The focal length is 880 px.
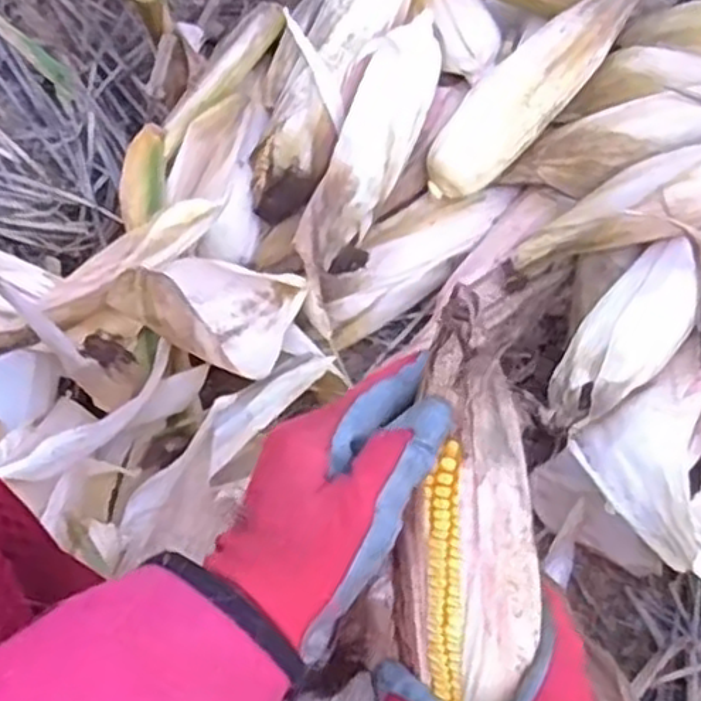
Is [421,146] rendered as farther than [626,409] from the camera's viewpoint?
Yes

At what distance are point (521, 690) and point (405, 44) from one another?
1.696ft

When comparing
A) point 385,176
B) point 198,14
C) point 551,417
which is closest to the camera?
point 551,417

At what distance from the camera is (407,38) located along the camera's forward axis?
0.72 meters

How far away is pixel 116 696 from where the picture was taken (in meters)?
0.31

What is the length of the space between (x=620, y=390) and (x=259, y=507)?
358 mm

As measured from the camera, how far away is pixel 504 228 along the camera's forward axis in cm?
73.4

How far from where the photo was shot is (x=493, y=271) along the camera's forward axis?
702 mm

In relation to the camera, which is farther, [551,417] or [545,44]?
[545,44]

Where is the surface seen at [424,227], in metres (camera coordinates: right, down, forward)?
(0.062, -0.104, 0.736)

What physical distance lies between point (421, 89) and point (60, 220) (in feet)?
1.09

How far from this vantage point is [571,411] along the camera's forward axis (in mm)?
615

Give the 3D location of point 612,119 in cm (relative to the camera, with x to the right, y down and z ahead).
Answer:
(20.8, -18.3, 68.8)

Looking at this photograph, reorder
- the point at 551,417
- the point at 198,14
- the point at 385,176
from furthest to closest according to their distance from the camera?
the point at 198,14
the point at 385,176
the point at 551,417

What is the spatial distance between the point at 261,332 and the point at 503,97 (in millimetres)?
271

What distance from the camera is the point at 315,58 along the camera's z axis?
0.73 m

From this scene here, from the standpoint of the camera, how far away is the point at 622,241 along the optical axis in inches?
26.10

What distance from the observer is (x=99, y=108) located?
797mm

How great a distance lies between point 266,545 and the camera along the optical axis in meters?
0.34

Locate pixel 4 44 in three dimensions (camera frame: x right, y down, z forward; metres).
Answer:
(-0.310, -0.275, 0.794)

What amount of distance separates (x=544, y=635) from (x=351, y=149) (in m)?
0.42

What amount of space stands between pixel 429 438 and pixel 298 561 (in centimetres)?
7.0

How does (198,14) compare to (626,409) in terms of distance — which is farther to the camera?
(198,14)
